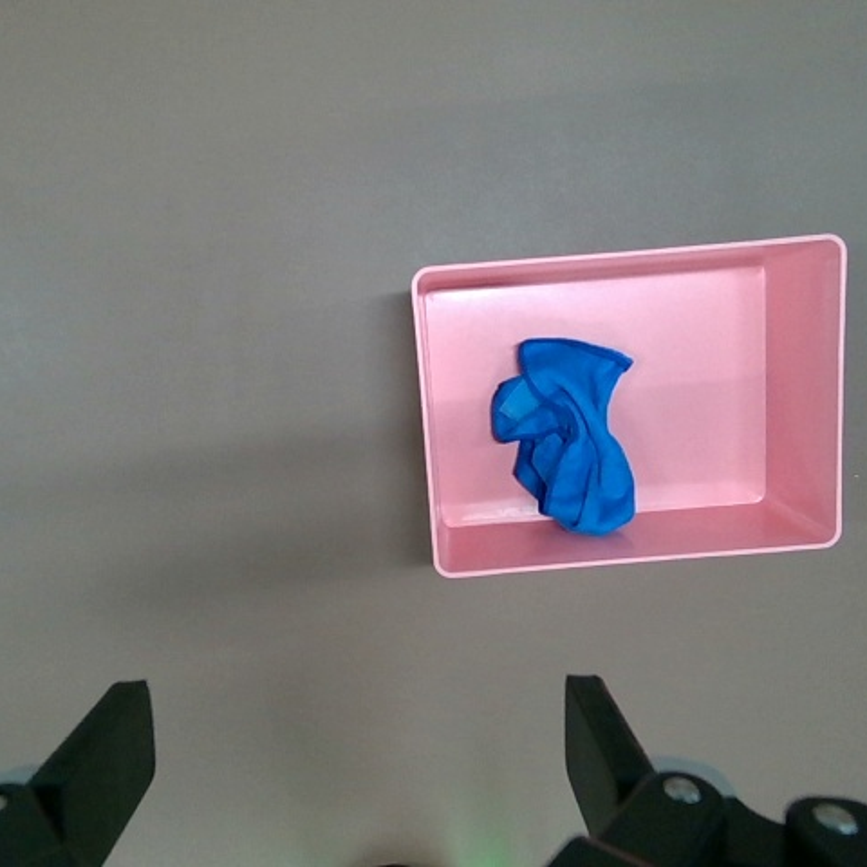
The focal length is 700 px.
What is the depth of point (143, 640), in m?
0.67
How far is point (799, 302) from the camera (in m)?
0.57
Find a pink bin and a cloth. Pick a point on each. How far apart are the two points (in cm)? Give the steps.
Pink bin: at (728, 401), depth ≈ 62.5 cm
Cloth: at (551, 410), depth ≈ 60.2 cm
Difference across the image ≈ 16.5 cm
Depth difference = 62.5 − 60.2 = 2.3 cm
Distance = √(difference across the image² + depth difference²) = √(16.5² + 2.3²) = 16.7 cm
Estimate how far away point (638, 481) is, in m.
0.64
